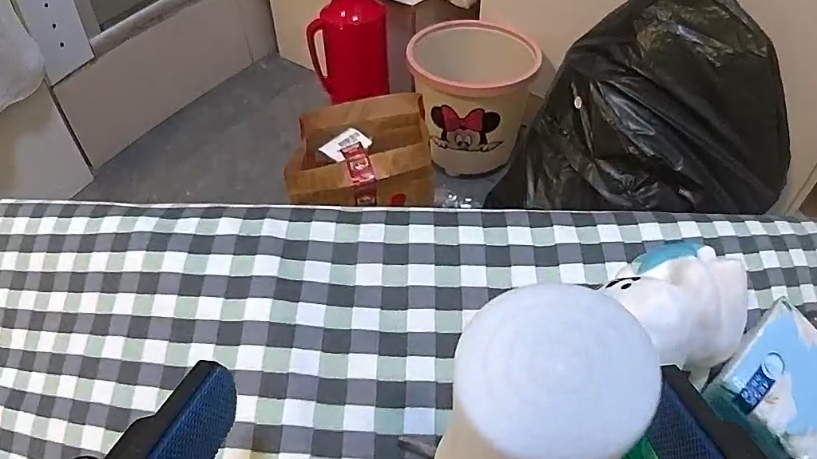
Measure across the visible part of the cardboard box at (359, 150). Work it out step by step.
True size: about 17.5 cm
Opposite edges: (299, 150), (429, 150)
Apparent size = 429 - 299 = 130 px
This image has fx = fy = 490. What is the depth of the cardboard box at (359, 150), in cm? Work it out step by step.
Distance from the camera = focal length * true size / apparent size = 490 * 17.5 / 130 = 66.0 cm
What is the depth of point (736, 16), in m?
0.52
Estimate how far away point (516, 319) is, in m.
0.07
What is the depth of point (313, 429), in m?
0.15
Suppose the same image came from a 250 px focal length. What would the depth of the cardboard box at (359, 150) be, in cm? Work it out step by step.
Distance from the camera = focal length * true size / apparent size = 250 * 17.5 / 130 = 33.7 cm
